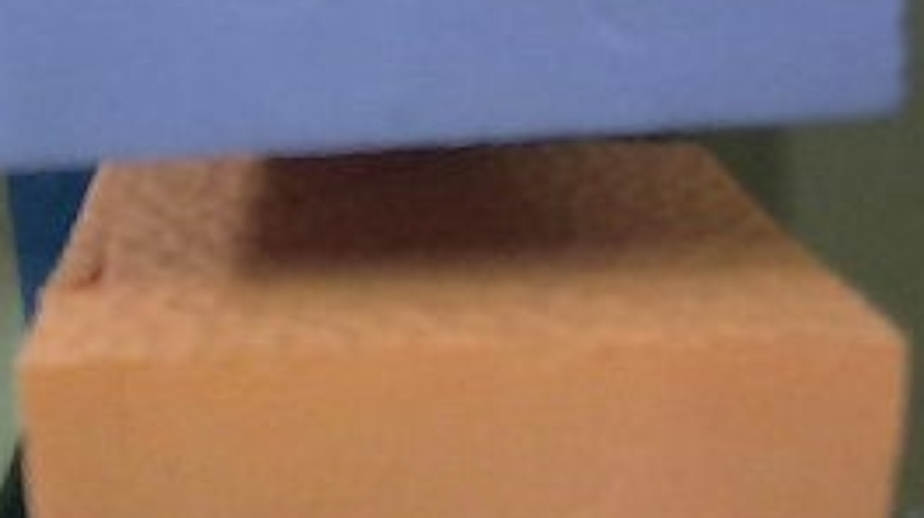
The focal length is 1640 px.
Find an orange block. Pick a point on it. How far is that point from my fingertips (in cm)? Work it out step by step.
Where the fingertips would meet: pixel (416, 427), depth ~ 15.9 cm
Orange block: pixel (460, 474), depth ~ 10.5 cm
Ahead = object depth - fingertip depth = 10.5 - 15.9 = -5.4 cm
Right of the fingertips ~ -0.1 cm
Down from the fingertips ~ -1.0 cm
Distance = sqrt(ahead**2 + right**2 + down**2) = sqrt((-5.4)**2 + (-0.1)**2 + (-1.0)**2) = 5.5 cm
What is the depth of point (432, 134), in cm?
10.3
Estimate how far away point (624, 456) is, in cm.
10.5
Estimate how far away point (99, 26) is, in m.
0.10
